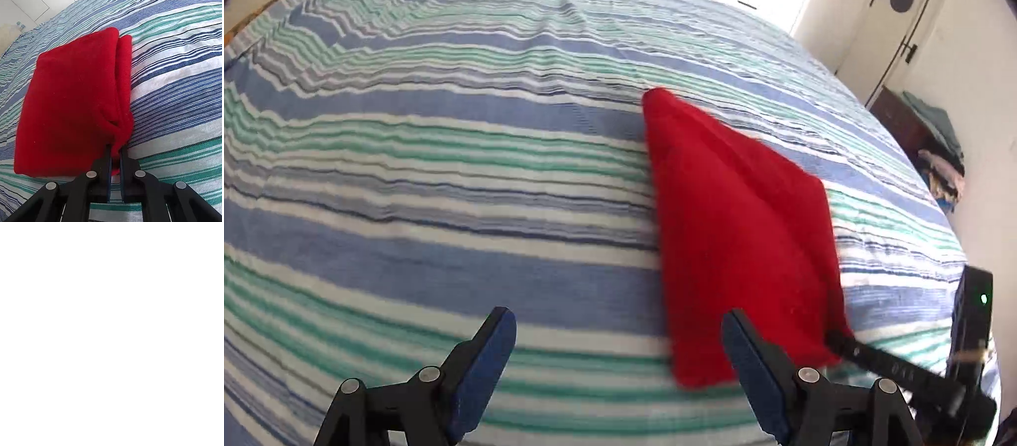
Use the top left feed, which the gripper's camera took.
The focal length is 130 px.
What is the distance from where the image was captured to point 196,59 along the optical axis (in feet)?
0.350

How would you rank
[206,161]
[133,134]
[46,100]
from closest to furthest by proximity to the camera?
[206,161] < [133,134] < [46,100]

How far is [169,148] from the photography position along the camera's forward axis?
9.4 centimetres

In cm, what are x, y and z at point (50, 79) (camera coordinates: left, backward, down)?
(8.5, -16.4, -4.4)

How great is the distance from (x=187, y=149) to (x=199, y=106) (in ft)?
0.125

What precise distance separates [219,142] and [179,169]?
40mm

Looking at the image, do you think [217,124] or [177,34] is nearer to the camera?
[217,124]

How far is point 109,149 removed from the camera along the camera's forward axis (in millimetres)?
96

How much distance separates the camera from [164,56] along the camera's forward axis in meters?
0.128

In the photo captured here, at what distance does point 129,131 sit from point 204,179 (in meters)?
0.077

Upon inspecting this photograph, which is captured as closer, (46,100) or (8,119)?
(46,100)

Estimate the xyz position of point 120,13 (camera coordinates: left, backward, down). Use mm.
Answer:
(-18, -224, -211)

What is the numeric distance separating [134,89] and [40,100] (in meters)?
0.119

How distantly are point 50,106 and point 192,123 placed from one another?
0.144m

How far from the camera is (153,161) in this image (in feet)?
0.317

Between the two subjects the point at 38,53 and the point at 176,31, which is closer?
the point at 176,31

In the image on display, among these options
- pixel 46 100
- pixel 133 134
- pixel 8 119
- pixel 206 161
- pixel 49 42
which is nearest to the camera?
pixel 206 161

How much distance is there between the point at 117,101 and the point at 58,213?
0.095 m

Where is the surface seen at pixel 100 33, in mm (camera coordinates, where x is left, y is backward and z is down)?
(15, -154, -105)

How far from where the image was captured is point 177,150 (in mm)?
90

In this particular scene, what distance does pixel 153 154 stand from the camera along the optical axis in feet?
0.326

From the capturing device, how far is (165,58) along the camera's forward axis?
127mm

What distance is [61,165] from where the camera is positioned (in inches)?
4.56
